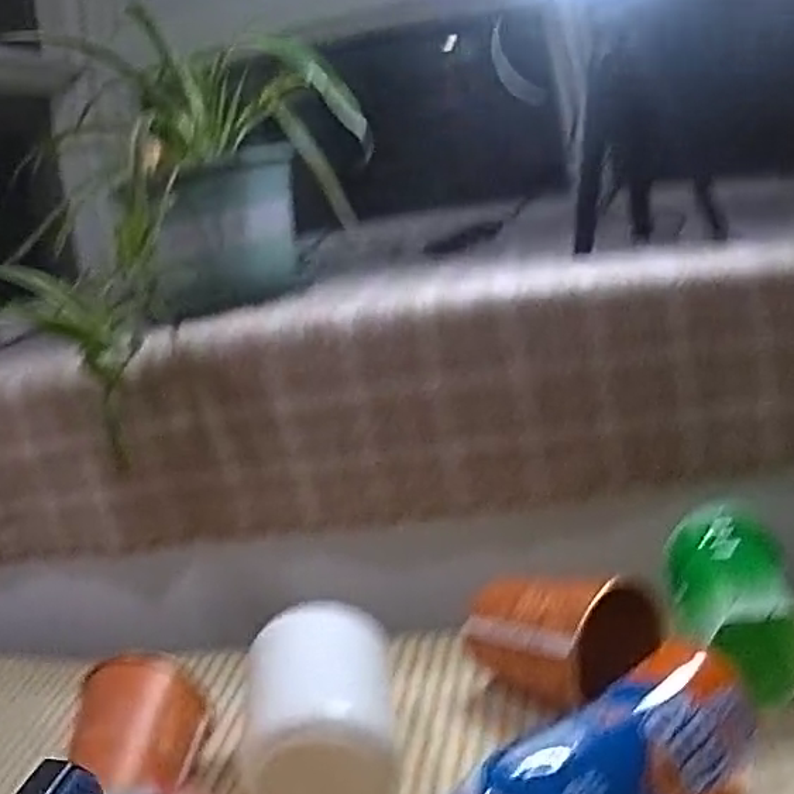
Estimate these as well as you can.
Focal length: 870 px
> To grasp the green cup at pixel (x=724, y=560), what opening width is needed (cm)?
6.1 centimeters.
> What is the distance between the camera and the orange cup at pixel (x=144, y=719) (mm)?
374 millimeters.
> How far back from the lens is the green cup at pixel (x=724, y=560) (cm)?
43.4 centimeters.
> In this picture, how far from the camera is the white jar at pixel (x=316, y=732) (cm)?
34.1 centimeters.
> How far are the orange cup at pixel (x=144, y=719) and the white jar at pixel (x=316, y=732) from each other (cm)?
9.5 centimeters.
